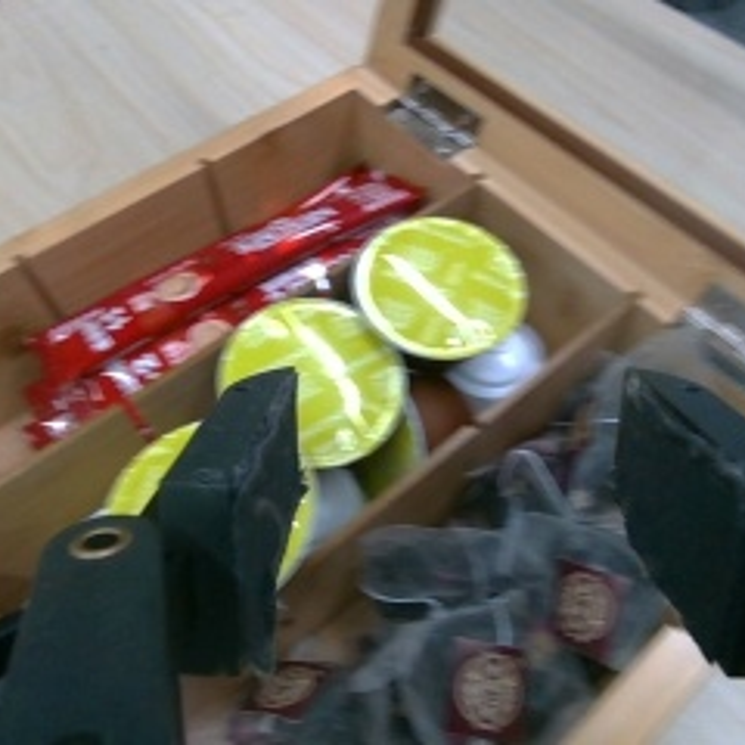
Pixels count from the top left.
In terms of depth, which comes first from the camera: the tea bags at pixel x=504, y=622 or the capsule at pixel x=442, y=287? I'd say the tea bags.
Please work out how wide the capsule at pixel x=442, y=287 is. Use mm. Maybe 55 mm.
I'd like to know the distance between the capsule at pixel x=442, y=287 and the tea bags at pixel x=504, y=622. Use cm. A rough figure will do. Roughly 10 cm.
